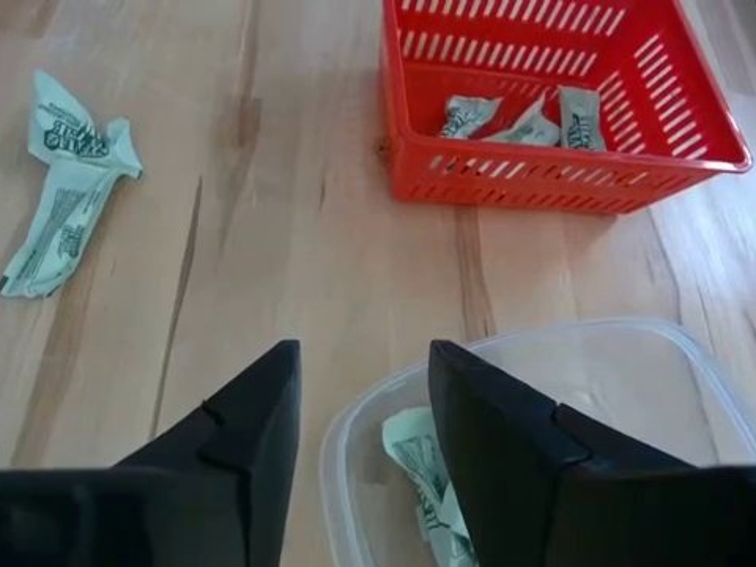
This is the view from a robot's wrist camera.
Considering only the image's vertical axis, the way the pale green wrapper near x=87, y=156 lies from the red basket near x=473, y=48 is down.
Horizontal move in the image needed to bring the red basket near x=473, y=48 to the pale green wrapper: left.
